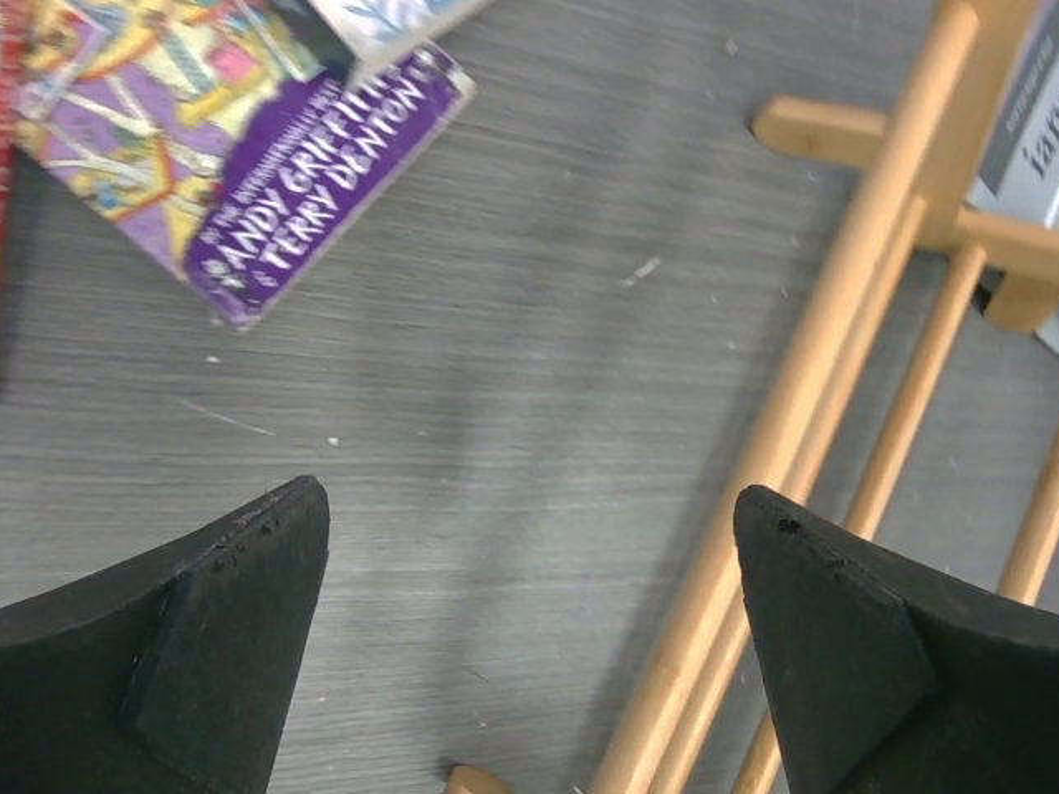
[INFO] estimated depth of the purple paperback: 26 centimetres
[INFO] the purple paperback physical width: 5 centimetres
[INFO] the purple paperback length estimate: 12 centimetres
